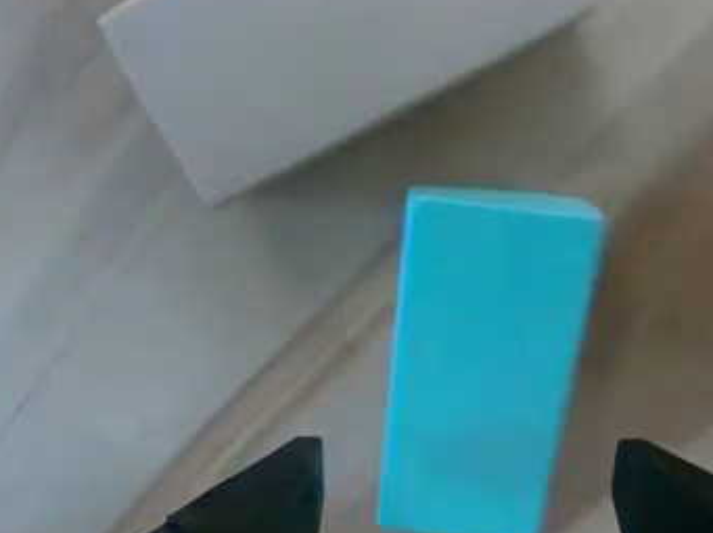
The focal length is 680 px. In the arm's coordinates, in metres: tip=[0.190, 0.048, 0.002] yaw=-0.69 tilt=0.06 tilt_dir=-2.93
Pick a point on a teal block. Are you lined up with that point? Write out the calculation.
Teal block: pixel (490, 364)
Spot straight below the gripper: (481, 473)
Error right in the picture ≈ 0.000 m
Error up in the picture ≈ 0.021 m
Picture right, in the arm's axes = (cos(yaw), sin(yaw)) = (cos(-0.69), sin(-0.69)) = (0.771, -0.637)
Picture up, in the arm's axes = (-sin(yaw), cos(yaw)) = (0.637, 0.771)
Move = error right × picture right + error up × picture up = 0.000 × (0.771, -0.637) + 0.021 × (0.637, 0.771) = (0.013, 0.016) m
Target = tip + move = (0.190, 0.048) + (0.013, 0.016) = (0.203, 0.064) m
Length of the move = √(0.013² + 0.016²) = 0.021 m
Lined up (within 0.02 m)? 0.021 ≥ 0.02, so no
